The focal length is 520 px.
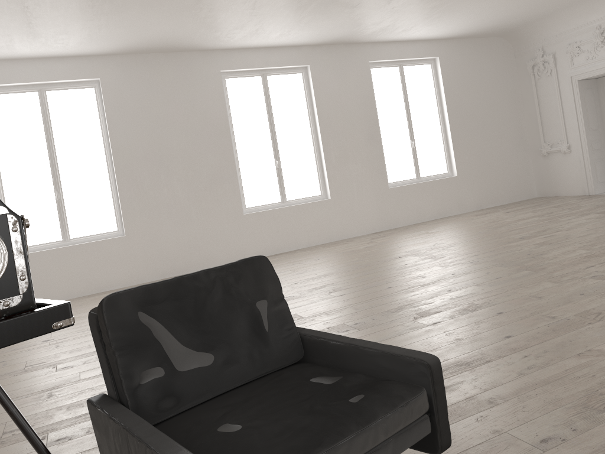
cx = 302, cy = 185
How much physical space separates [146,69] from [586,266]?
7170mm

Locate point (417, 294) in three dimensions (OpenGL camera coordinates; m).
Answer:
(1.12, -1.06, -5.08)

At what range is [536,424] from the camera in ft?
7.90

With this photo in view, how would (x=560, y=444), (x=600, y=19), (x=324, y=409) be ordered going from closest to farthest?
(x=324, y=409), (x=560, y=444), (x=600, y=19)

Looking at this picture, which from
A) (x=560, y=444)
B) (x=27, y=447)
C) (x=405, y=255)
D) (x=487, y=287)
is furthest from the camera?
(x=405, y=255)

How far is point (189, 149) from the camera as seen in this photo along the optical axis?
29.8ft

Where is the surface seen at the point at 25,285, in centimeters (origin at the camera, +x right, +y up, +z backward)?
(-84, -31, -159)

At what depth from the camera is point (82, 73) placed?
8.48 metres

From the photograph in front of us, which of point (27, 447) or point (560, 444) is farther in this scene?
point (27, 447)

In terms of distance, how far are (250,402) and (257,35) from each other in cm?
777

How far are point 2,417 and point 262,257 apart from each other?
2495 millimetres

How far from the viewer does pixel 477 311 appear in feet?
13.9

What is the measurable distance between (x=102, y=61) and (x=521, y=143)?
922 cm

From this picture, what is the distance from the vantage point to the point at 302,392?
1.90 m

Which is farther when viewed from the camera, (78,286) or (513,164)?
(513,164)

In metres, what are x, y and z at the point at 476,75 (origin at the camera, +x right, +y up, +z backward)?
(3.92, 2.46, -11.76)

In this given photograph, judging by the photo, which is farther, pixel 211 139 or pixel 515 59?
pixel 515 59

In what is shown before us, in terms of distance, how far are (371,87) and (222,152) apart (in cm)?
343

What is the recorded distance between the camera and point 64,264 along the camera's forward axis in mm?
8219

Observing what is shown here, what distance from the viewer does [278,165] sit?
984 centimetres

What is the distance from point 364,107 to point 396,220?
7.83 feet

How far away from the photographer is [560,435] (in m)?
2.28

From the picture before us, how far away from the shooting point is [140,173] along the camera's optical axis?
8750 millimetres
